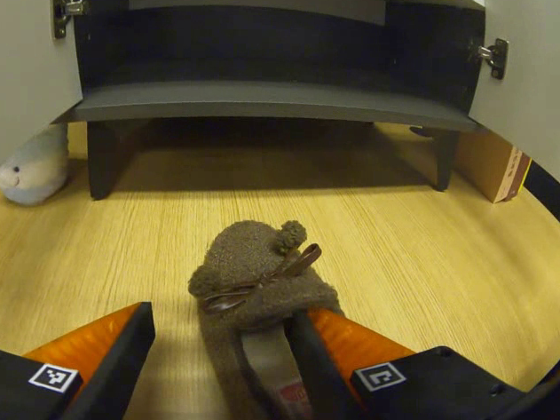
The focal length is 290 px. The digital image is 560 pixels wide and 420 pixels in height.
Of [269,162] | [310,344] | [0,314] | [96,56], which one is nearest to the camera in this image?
[310,344]

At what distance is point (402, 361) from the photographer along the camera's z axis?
0.272ft

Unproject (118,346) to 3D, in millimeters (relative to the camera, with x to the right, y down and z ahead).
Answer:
(-65, 70, 96)

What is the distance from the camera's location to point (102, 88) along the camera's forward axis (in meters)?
0.245

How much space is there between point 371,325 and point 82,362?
21.5 cm

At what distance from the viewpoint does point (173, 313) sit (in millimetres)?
202

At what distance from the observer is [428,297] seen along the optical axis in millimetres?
249

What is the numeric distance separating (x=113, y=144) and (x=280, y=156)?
0.757 ft

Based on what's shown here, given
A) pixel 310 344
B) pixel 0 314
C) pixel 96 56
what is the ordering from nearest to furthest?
pixel 310 344
pixel 0 314
pixel 96 56

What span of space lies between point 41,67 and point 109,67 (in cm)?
21.7

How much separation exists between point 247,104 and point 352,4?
40.1 centimetres

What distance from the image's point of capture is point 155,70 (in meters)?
0.318

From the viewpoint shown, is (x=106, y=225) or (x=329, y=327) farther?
(x=106, y=225)

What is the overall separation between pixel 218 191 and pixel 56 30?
259 mm

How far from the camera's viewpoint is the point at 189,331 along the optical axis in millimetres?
194

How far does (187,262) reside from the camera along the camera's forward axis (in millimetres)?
243

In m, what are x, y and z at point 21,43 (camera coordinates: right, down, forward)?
(-0.159, -0.120, 0.093)

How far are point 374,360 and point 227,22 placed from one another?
535 millimetres

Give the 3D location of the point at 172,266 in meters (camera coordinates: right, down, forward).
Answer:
(-0.093, 0.060, 0.236)

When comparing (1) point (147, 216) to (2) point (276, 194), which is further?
(2) point (276, 194)

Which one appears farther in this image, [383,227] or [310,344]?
[383,227]

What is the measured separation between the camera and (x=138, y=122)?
0.877 feet

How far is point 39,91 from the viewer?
0.428 ft
